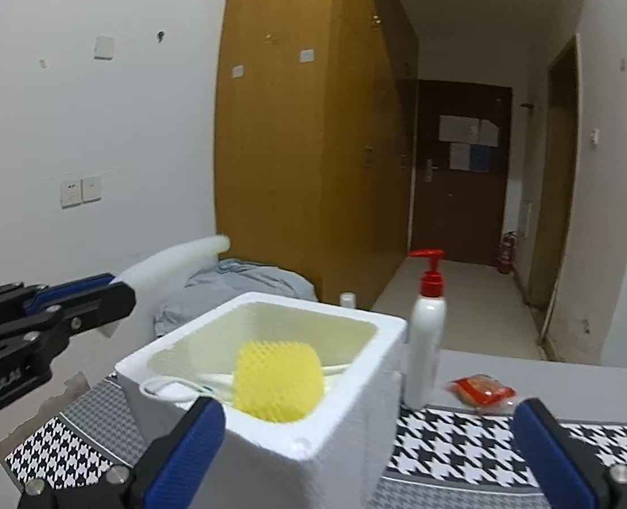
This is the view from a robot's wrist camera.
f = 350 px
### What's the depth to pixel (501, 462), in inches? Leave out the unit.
11.1

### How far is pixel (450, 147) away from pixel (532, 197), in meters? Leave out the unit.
1.149

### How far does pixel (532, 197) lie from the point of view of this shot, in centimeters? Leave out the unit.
260.0

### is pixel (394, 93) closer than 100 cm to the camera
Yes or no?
No

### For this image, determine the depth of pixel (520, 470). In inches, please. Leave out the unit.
10.5

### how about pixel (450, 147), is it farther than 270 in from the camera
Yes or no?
No

